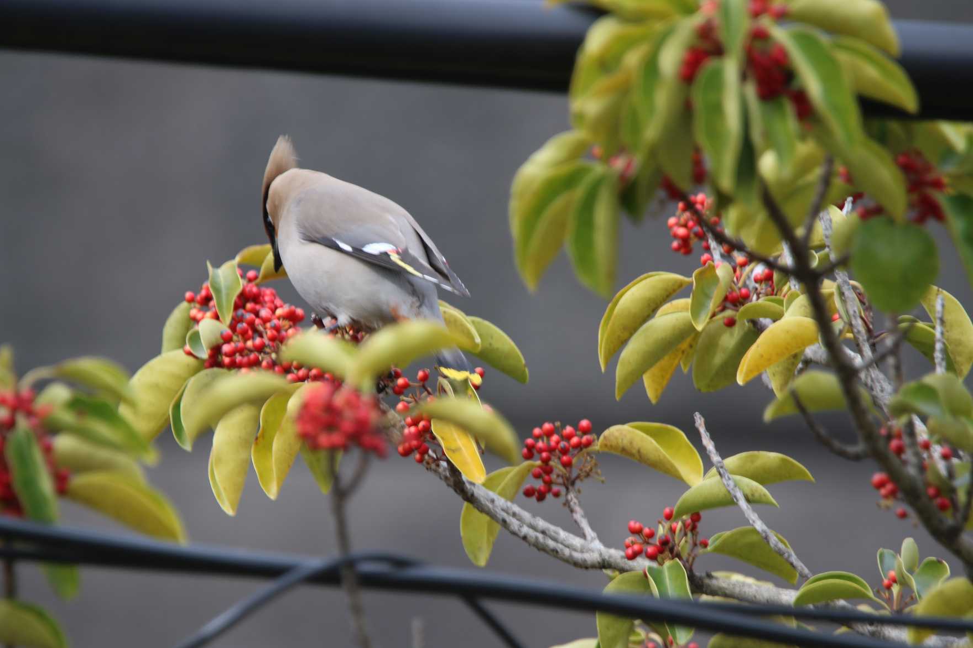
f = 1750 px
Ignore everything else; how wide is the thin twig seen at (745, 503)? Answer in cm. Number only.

0.5

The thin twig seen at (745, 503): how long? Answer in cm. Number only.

10.9

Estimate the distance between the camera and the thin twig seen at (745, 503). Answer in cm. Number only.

94.0

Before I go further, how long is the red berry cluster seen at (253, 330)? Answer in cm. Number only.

9.7

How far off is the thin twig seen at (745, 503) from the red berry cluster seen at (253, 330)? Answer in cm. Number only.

29.7

